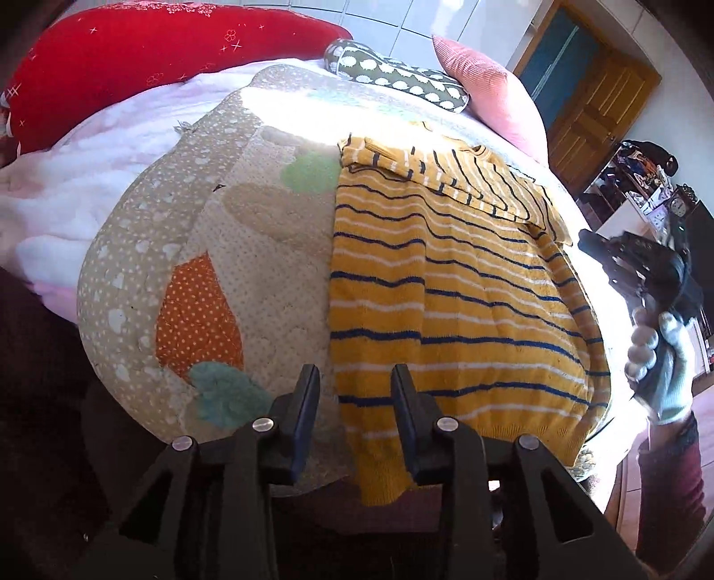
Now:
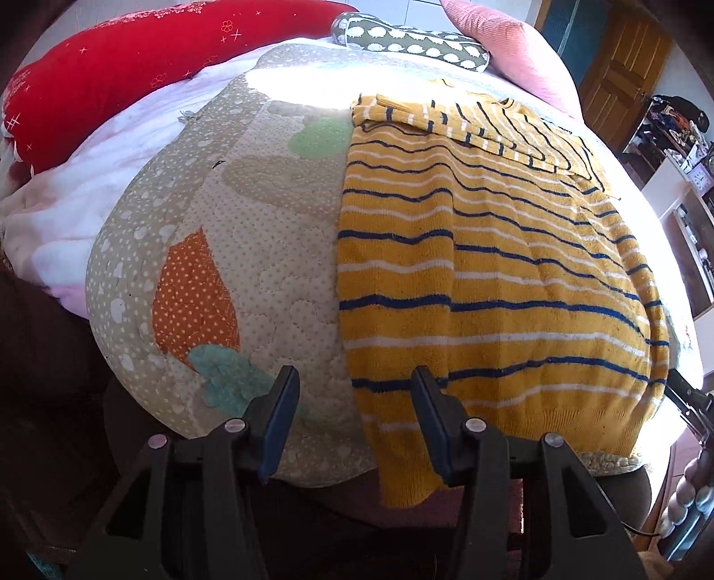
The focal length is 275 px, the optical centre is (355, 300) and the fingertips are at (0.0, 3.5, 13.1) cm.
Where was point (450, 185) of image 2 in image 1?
[423, 235]
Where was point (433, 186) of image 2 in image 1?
[410, 236]
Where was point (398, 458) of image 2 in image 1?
[376, 462]
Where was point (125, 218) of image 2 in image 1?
[124, 227]
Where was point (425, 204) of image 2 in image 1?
[403, 252]
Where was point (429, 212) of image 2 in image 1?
[406, 260]
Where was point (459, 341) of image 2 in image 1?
[426, 368]
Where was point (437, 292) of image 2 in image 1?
[410, 329]
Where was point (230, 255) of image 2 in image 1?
[235, 282]
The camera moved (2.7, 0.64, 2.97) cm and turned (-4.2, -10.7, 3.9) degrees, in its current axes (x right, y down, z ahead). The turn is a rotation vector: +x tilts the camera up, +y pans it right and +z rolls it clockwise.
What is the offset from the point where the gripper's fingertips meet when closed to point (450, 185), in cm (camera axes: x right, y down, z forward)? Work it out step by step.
Same point in image 1: (423, 235)
Lens distortion: too large to triangulate
Depth ~ 17.8 cm
Right of the camera ~ 6.9 cm
Down from the camera ~ -8.3 cm
Offset = (right, down, depth) - fingertips = (6.9, -8.3, 17.8) - (0.0, 3.5, 13.1) = (6.9, -11.8, 4.7) cm
Would the fingertips close on that exact spot? no
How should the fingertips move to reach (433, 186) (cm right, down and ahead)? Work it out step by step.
Same point in image 1: (410, 236)
Lens distortion: too large to triangulate
Depth ~ 17.7 cm
Right of the camera ~ 5.6 cm
Down from the camera ~ -8.1 cm
Offset = (right, down, depth) - fingertips = (5.6, -8.1, 17.7) - (0.0, 3.5, 13.1) = (5.6, -11.6, 4.6) cm
Would the fingertips close on that exact spot? no
